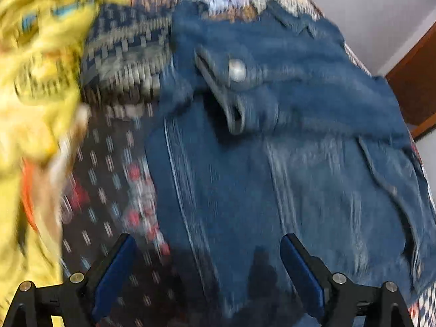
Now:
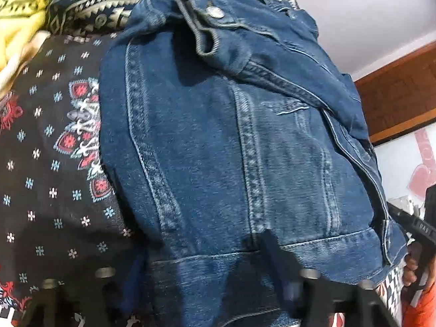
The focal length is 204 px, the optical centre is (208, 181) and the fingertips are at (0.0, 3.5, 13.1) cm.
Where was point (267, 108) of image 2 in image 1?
[300, 161]
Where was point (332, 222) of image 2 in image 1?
[360, 261]
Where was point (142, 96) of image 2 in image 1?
[187, 174]
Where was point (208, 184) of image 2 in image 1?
[248, 246]
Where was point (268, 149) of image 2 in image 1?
[302, 207]
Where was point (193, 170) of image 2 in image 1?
[235, 235]
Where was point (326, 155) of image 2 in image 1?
[356, 197]
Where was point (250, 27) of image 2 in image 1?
[274, 77]
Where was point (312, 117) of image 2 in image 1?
[346, 151]
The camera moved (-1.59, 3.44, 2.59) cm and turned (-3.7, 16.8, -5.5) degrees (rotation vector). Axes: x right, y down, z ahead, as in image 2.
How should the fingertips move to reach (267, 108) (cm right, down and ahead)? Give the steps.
In image 1: (300, 161)
Lens distortion: too large to triangulate
Estimated depth ≈ 15.0 cm
Right of the camera ≈ 4.7 cm
Down from the camera ≈ -5.8 cm
Offset = (right, down, depth) − fingertips = (4.7, -5.8, 15.0) − (0.0, 3.5, 13.1) = (4.7, -9.3, 1.9) cm
Between the fingers? no
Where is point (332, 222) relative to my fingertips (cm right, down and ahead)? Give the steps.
In image 1: (360, 261)
Lens distortion: too large to triangulate
Estimated depth ≈ 12.6 cm
Right of the camera ≈ 9.0 cm
Down from the camera ≈ 3.0 cm
Offset = (right, down, depth) − fingertips = (9.0, 3.0, 12.6) − (0.0, 3.5, 13.1) = (9.0, -0.5, -0.5) cm
Between the fingers? no
